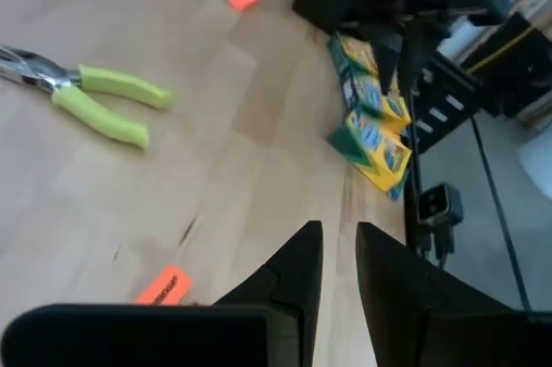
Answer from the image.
> side-to-side offset of the pliers from fingertips
Tell me briefly.
Just about 22.8cm to the left.
> How far away along the pointing direction is the pliers from the gripper fingertips? Tell me briefly.
About 17.5cm along the axis.
> Seen from my wrist camera, is the pliers above or below my line, and how far? Answer in a sentence.
That's 4.5cm up, gripper frame.
